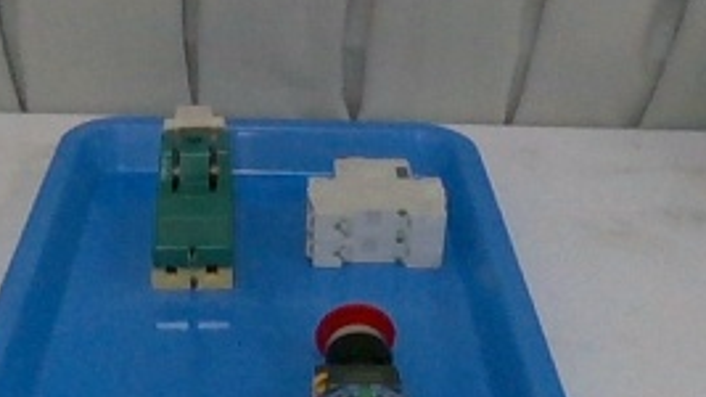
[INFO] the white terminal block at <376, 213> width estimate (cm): 7.5
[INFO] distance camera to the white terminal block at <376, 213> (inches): 22.8
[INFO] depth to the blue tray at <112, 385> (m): 0.507
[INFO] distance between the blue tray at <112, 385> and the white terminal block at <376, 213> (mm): 174
